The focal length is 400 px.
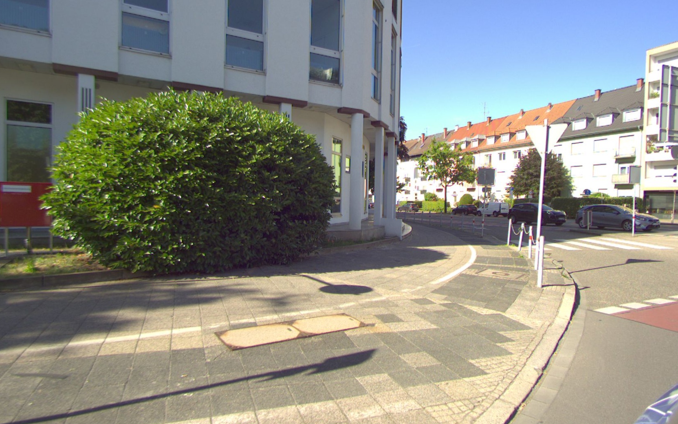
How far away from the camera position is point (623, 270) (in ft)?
30.8

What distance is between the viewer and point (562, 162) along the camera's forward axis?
55.4 meters

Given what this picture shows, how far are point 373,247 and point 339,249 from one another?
1.60 meters

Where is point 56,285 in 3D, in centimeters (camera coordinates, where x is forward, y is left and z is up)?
(569, 399, -100)

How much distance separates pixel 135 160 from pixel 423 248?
325 inches

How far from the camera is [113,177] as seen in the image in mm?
6286

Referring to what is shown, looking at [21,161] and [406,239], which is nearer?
[21,161]

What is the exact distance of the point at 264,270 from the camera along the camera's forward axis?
294 inches

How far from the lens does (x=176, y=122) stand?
22.1 ft

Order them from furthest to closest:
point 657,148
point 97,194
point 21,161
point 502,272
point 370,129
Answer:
point 657,148, point 370,129, point 21,161, point 502,272, point 97,194

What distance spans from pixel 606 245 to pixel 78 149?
53.4 feet

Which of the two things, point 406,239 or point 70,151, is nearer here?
point 70,151

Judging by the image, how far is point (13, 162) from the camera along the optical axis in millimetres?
9347

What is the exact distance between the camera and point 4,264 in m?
6.13

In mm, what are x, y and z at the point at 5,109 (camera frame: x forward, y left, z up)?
(10008, 8340, 2467)

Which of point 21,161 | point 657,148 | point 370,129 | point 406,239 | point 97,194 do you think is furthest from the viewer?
point 657,148

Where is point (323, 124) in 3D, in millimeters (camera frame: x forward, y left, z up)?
(13183, 502, 2748)

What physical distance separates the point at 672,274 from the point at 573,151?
2038 inches

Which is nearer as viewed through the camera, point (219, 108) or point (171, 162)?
point (171, 162)

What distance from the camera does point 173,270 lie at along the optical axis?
6.66 m

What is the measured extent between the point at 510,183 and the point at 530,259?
167 feet

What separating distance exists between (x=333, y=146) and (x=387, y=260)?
20.4ft

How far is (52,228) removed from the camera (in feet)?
22.3
